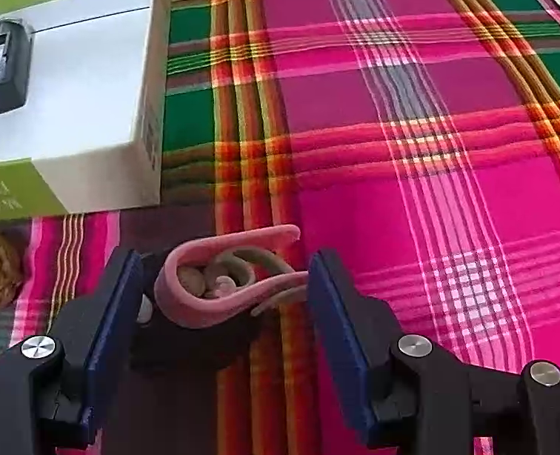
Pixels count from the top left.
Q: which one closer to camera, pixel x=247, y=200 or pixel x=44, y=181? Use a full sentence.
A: When pixel x=247, y=200 and pixel x=44, y=181 are compared by distance to the camera, the closer is pixel x=44, y=181.
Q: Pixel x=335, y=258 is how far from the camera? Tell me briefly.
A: The camera is separated from pixel x=335, y=258 by 11.4 cm.
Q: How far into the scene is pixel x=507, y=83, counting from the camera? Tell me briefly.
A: Looking through the camera, pixel x=507, y=83 is about 19.1 cm away.
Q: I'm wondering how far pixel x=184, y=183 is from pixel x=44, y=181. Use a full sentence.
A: The direct distance between pixel x=44, y=181 and pixel x=184, y=183 works out to 5.4 cm.
